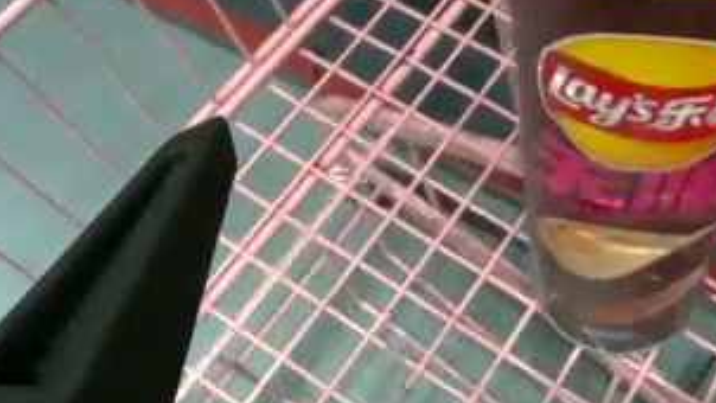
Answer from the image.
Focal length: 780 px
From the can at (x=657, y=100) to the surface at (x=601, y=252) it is 8 cm.
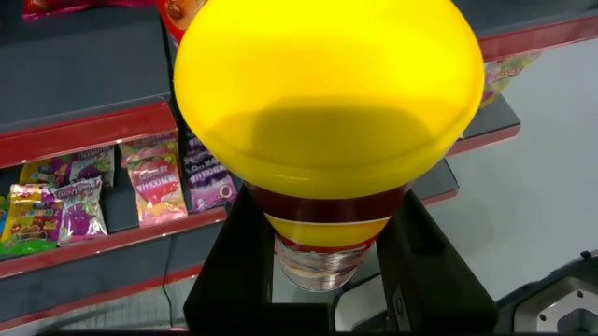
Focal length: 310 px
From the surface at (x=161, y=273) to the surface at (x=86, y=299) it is 24 cm.
